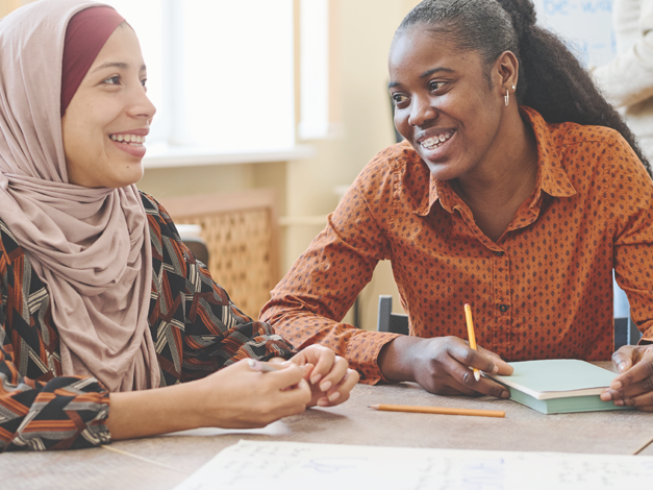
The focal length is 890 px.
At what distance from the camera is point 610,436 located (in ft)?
3.41

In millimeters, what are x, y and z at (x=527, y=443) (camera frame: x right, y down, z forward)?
(230, 227, 1009)

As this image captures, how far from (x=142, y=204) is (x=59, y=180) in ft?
0.61

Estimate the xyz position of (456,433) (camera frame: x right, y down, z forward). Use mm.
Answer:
(155, 224, 1051)

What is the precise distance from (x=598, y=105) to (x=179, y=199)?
192 centimetres

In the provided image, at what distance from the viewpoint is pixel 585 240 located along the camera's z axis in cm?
152

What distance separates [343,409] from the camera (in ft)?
3.88

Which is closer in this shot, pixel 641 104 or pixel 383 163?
pixel 383 163

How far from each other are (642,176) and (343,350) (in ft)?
1.99

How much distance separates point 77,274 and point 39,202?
0.39 ft

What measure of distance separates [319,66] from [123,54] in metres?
2.67

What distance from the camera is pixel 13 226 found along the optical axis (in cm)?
118

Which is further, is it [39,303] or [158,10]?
[158,10]

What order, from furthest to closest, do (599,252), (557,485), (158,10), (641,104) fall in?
(158,10), (641,104), (599,252), (557,485)

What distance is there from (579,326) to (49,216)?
91cm

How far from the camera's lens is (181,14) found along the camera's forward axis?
3.75 meters

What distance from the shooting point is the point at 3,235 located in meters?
1.16

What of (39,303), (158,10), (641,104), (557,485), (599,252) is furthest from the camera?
(158,10)

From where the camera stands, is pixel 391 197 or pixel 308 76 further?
pixel 308 76

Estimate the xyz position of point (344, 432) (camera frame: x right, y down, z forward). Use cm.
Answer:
(2, 22, 106)

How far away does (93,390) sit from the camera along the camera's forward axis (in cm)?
104

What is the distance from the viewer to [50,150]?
129cm

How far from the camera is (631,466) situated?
901 millimetres
